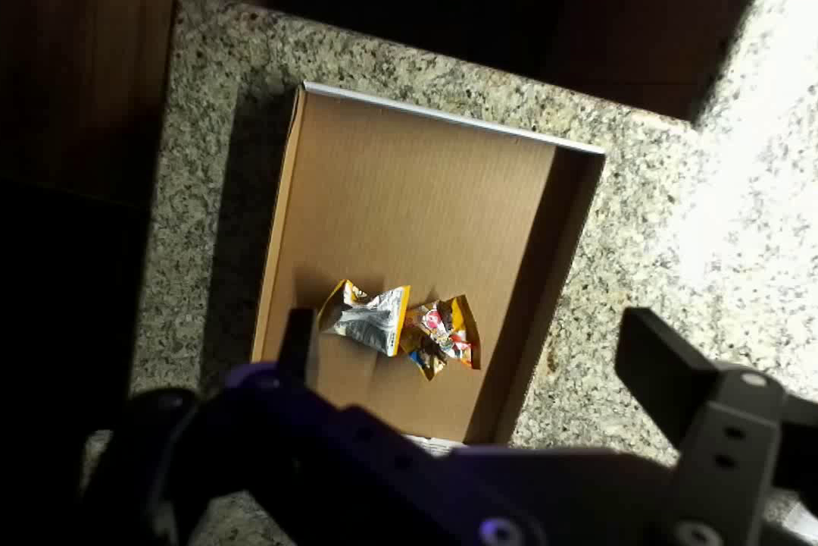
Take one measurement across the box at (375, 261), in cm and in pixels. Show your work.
Physical span ≈ 34.1 cm
Edges: (270, 237), (555, 302)
Apparent span = √((555 − 270)² + (302 − 237)²) = 292 px
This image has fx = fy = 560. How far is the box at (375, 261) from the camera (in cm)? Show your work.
Depth = focal length × physical span / apparent span = 560 × 34.1 / 292 = 65.4 cm
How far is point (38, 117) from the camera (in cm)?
155.2
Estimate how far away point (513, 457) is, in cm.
9.8
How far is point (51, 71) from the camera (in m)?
1.521
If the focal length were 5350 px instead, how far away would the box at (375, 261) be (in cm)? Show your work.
Depth = focal length × physical span / apparent span = 5350 × 34.1 / 292 = 624.8 cm
